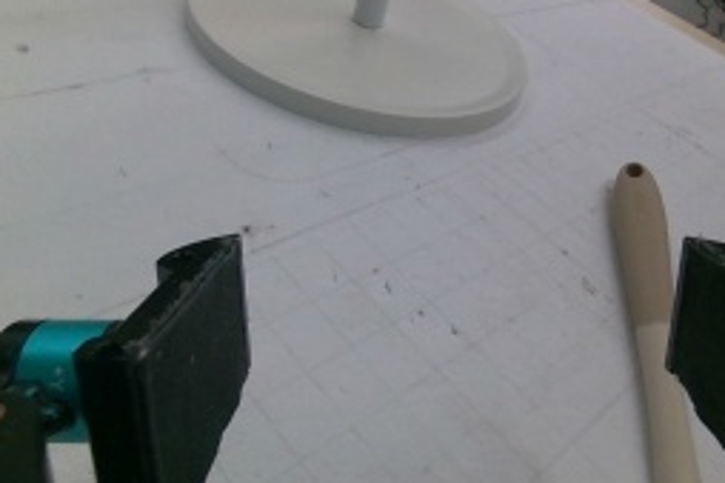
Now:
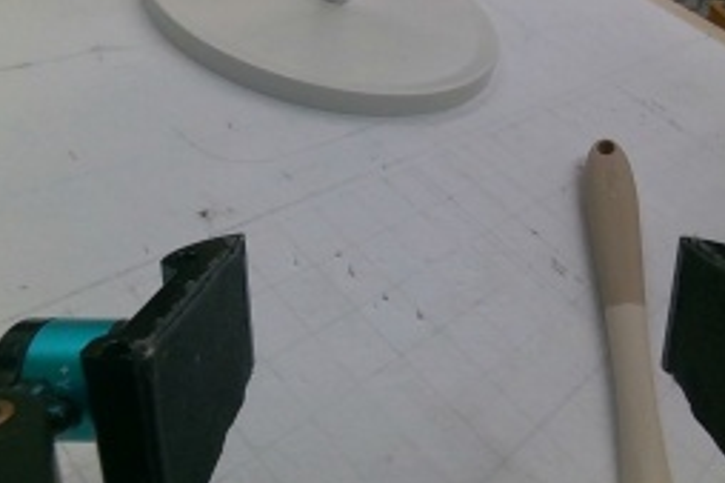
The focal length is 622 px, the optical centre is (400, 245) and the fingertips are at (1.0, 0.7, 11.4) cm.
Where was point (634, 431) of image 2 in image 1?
[666, 449]
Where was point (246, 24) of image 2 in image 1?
[285, 48]
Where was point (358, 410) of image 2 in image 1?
[396, 421]
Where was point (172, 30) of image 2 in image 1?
[214, 53]
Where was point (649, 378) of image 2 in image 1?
[680, 397]
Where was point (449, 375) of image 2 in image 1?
[484, 390]
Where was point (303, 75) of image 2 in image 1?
[340, 98]
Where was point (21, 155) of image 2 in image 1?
[75, 171]
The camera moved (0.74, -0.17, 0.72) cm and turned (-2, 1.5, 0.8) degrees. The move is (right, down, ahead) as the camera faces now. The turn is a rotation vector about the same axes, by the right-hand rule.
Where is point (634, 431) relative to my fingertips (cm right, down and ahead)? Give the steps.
Match in image 1: (666, 449)
Lens distortion: small
With the camera's turn undone = (666, 449) rotated by (2, -1.5, -0.8) degrees = (647, 420)
Disparity in x = 647 - 634 = 13 px
Pixels from centre = 647 - 400 = 247 px
Depth = (focal length * move right - pixels from centre * move ahead) / disparity = (622 * 0.74 - 247 * 0.72) / 13 = (460.28 - 177.84) / 13 = 282.44 / 13 = 21.7 cm
Right of the camera = (x - centre x) * depth / focal length = (634 - 400) * 21.7 / 622 = 8.2 cm
Down from the camera = (y - centre y) * depth / focal length = (431 - 245) * 21.7 / 622 = 6.5 cm
From the fingertips = (right, down, depth) - fingertips = (8.2, 6.5, 21.7) - (1.0, 0.7, 11.4) = (7.2, 5.8, 10.3) cm
Would closing now pinch that exact spot? no
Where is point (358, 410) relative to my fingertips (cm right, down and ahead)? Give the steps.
Match in image 1: (396, 421)
Lens distortion: small
With the camera's turn undone = (396, 421) rotated by (2, -1.5, -0.8) degrees = (382, 398)
Disparity in x = 382 - 358 = 24 px
Pixels from centre = 382 - 400 = -18 px
Depth = (focal length * move right - pixels from centre * move ahead) / disparity = (622 * 0.74 - (-18) * 0.72) / 24 = (460.28 - (-12.96)) / 24 = 473.24 / 24 = 19.7 cm
Right of the camera = (x - centre x) * depth / focal length = (358 - 400) * 19.7 / 622 = -1.3 cm
Down from the camera = (y - centre y) * depth / focal length = (410 - 245) * 19.7 / 622 = 5.2 cm
From the fingertips = (right, down, depth) - fingertips = (-1.3, 5.2, 19.7) - (1.0, 0.7, 11.4) = (-2.3, 4.5, 8.3) cm
Would closing now pinch that exact spot? no
